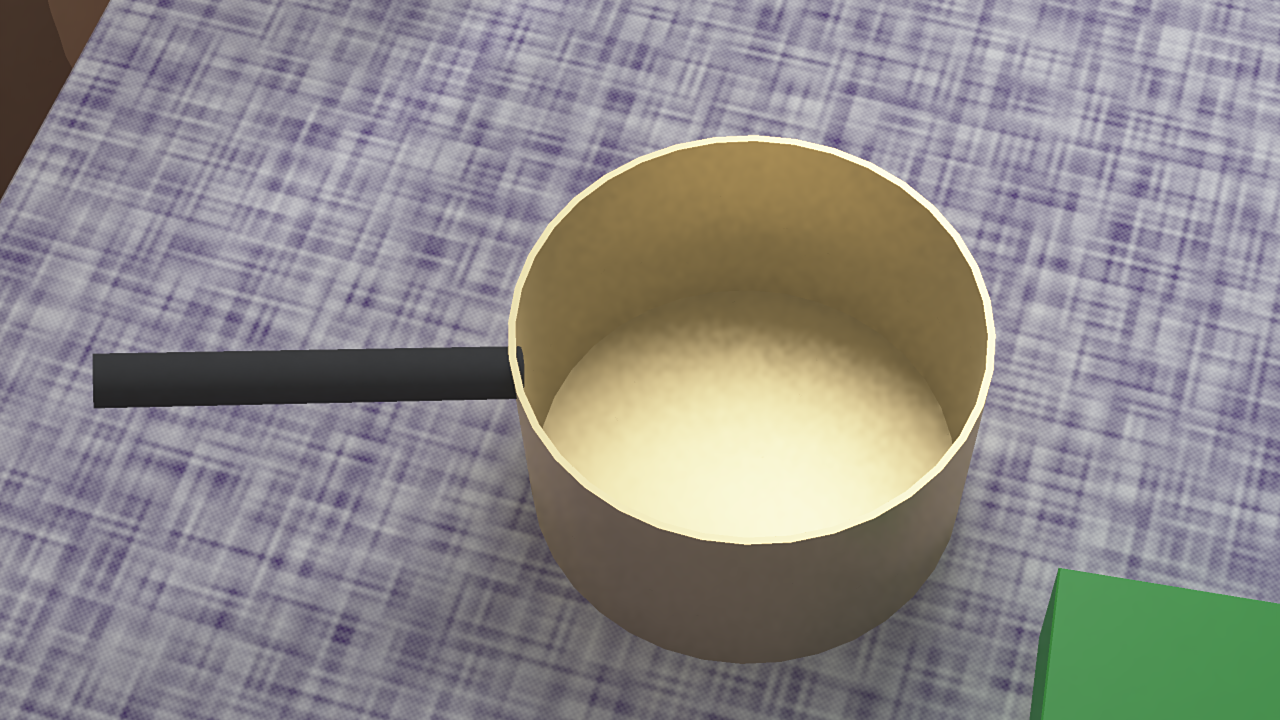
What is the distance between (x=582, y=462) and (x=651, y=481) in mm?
33

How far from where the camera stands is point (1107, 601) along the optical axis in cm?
96.7

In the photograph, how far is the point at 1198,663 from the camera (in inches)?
37.48

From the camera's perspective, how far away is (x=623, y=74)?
3.947ft

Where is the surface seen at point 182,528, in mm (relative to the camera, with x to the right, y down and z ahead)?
(-204, 75, 1069)

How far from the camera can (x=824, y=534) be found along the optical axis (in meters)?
0.931

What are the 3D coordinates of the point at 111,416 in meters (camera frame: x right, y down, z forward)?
(-0.243, 0.026, 1.101)

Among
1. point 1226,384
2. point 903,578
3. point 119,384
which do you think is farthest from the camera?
point 1226,384

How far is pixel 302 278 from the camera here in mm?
1140

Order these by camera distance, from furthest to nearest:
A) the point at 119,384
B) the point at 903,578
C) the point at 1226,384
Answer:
the point at 1226,384 → the point at 903,578 → the point at 119,384

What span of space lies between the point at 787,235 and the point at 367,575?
243 millimetres

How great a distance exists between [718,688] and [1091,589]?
0.165 meters

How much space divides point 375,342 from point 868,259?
0.767 feet

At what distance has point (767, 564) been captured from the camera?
946 millimetres

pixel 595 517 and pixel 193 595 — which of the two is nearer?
pixel 595 517

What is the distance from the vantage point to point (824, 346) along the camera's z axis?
1.109 m

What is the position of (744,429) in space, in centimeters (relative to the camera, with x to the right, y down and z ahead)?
(4.7, 3.2, 108.6)

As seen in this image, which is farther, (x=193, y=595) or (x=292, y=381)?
(x=193, y=595)

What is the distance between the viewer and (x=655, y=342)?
1112 mm

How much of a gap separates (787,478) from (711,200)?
12.9 cm

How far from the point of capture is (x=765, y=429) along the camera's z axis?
1.086 metres

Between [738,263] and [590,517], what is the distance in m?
0.192

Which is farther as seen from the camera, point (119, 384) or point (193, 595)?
point (193, 595)
